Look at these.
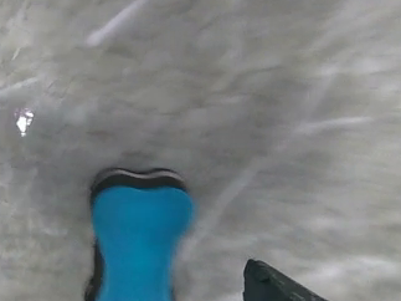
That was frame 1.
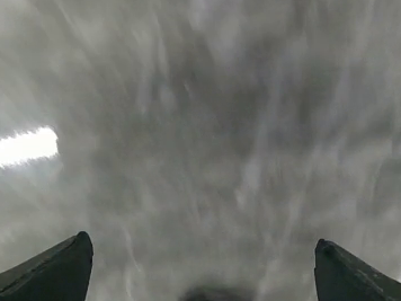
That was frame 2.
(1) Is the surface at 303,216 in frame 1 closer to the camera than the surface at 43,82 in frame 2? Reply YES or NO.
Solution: NO.
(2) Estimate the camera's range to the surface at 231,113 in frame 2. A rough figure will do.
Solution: Around 8 inches.
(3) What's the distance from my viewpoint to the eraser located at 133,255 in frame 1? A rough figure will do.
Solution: Around 7 inches.
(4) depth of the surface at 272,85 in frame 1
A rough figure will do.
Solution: Around 7 inches.
